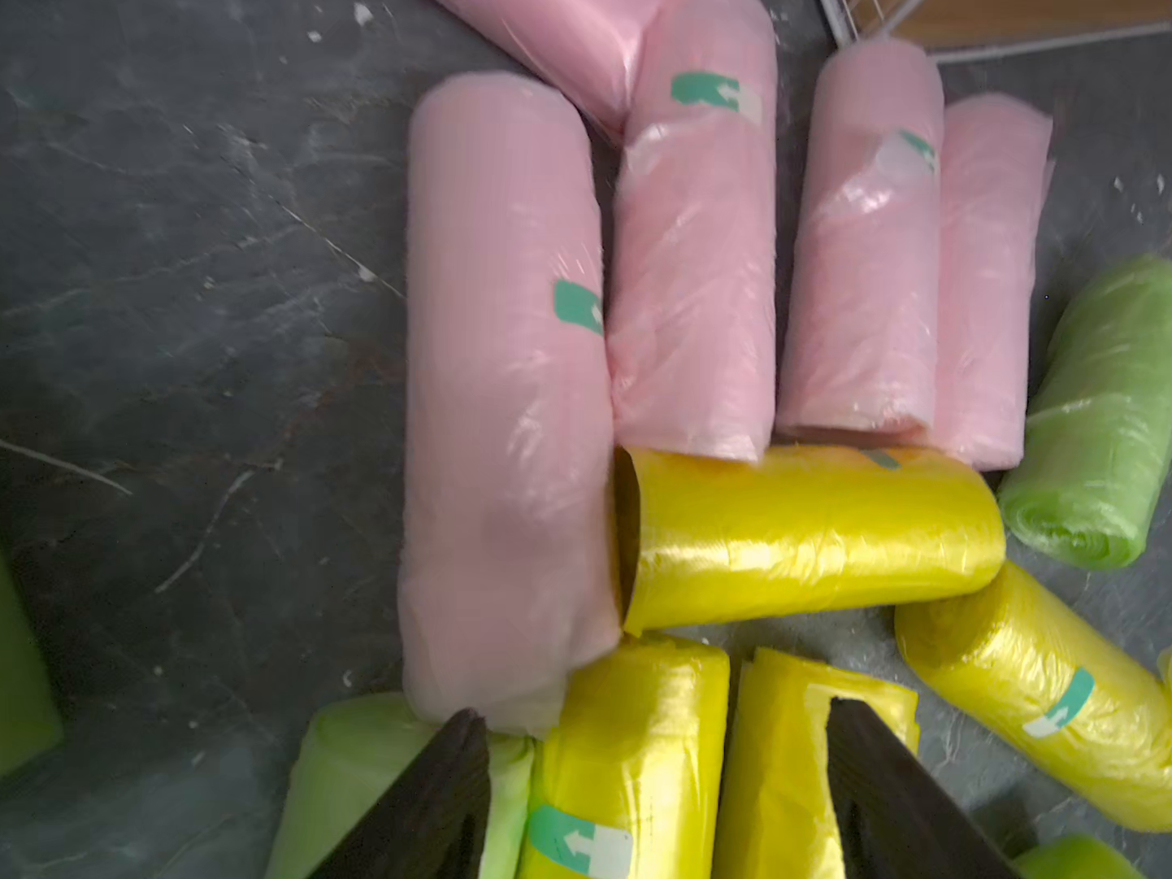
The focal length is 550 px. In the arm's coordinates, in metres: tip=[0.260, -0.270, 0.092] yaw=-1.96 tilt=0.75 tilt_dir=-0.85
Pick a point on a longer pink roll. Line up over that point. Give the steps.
Longer pink roll: pixel (860, 358)
Spot straight below the gripper: (602, 692)
Offset right in the image ~ 0.081 m
Offset up in the image ~ 0.086 m
Image right, in the arm's axes = (cos(yaw), sin(yaw)) = (cos(-1.96), sin(-1.96)) = (-0.379, -0.925)
Image up, in the arm's axes = (-sin(yaw), cos(yaw)) = (0.925, -0.379)
Move = offset right * image right + offset up * image up = 0.081 * (-0.379, -0.925) + 0.086 * (0.925, -0.379) = (0.049, -0.108) m
New position = tip + move = (0.260, -0.270) + (0.049, -0.108) = (0.309, -0.378) m
Distance to move = sqrt(0.049**2 + (-0.108)**2) = 0.119 m
Already lined up (within 0.02 m)? 0.119 >= 0.02, so no
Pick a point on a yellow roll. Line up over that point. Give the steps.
Yellow roll: pixel (811, 530)
Spot straight below the gripper: (602, 692)
Offset right in the image ~ 0.057 m
Offset up in the image ~ 0.036 m
Image right, in the arm's axes = (cos(yaw), sin(yaw)) = (cos(-1.96), sin(-1.96)) = (-0.379, -0.925)
Image up, in the arm's axes = (-sin(yaw), cos(yaw)) = (0.925, -0.379)
Move = offset right * image right + offset up * image up = 0.057 * (-0.379, -0.925) + 0.036 * (0.925, -0.379) = (0.012, -0.066) m
New position = tip + move = (0.260, -0.270) + (0.012, -0.066) = (0.272, -0.336) m
Distance to move = sqrt(0.012**2 + (-0.066)**2) = 0.067 m
Already lined up (within 0.02 m)? 0.067 >= 0.02, so no
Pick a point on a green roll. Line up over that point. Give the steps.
Green roll: pixel (1104, 419)
Spot straight below the gripper: (602, 692)
Offset right in the image ~ 0.207 m
Offset up in the image ~ 0.078 m
Image right, in the arm's axes = (cos(yaw), sin(yaw)) = (cos(-1.96), sin(-1.96)) = (-0.379, -0.925)
Image up, in the arm's axes = (-sin(yaw), cos(yaw)) = (0.925, -0.379)
Move = offset right * image right + offset up * image up = 0.207 * (-0.379, -0.925) + 0.078 * (0.925, -0.379) = (-0.006, -0.221) m
New position = tip + move = (0.260, -0.270) + (-0.006, -0.221) = (0.254, -0.491) m
Distance to move = sqrt((-0.006)**2 + (-0.221)**2) = 0.221 m
Already lined up (within 0.02 m)? 0.221 >= 0.02, so no
